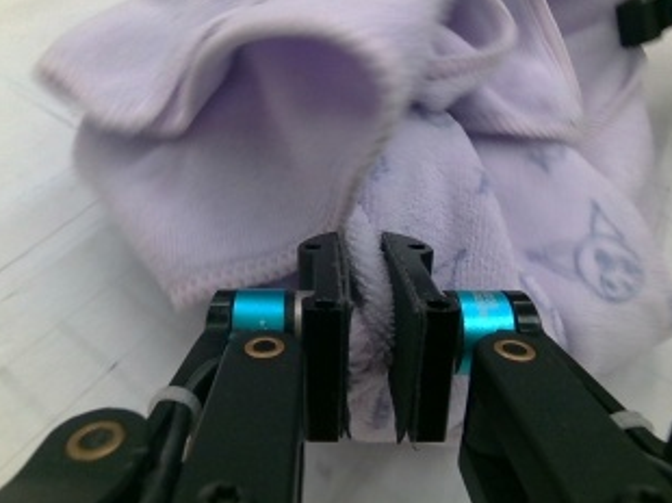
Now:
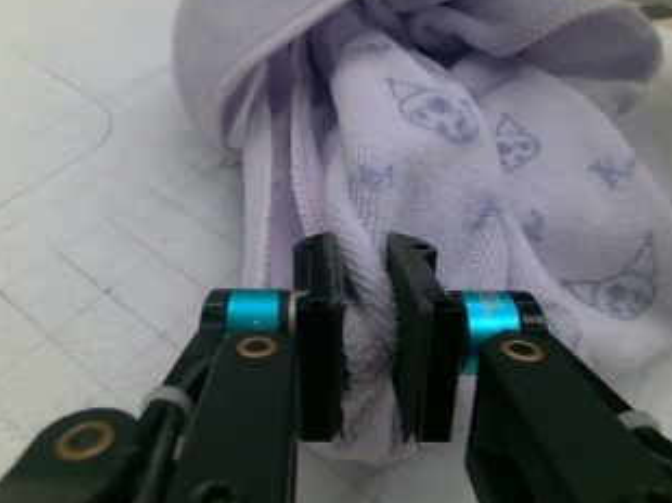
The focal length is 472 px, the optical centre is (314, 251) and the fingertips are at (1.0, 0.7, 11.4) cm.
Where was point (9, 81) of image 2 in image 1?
[12, 125]
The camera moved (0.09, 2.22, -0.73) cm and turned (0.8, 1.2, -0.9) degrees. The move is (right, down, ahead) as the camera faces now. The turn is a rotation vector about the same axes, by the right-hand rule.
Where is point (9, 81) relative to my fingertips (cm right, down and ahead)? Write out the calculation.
In image 1: (12, 125)
Lens distortion: small
Corrected for the turn = (12, 125) rotated by (-0.8, -1.2, 0.9) degrees = (1, 126)
Disparity in y = 126 - 81 = 45 px
Pixels from centre = 126 - 251 = -125 px
Depth = (focal length · move down - pixels from centre · move ahead) / disparity = (472 · 2.22 - (-125) · (-0.73)) / 45 = (1047.84 - 91.25) / 45 = 956.59 / 45 = 21.3 cm
Right of the camera ≈ -13.9 cm
Down from the camera ≈ -7.8 cm
Offset = (right, down, depth) - fingertips = (-13.9, -7.8, 21.3) - (1.0, 0.7, 11.4) = (-14.9, -8.5, 9.9) cm
Is that point where the fingertips would close? no
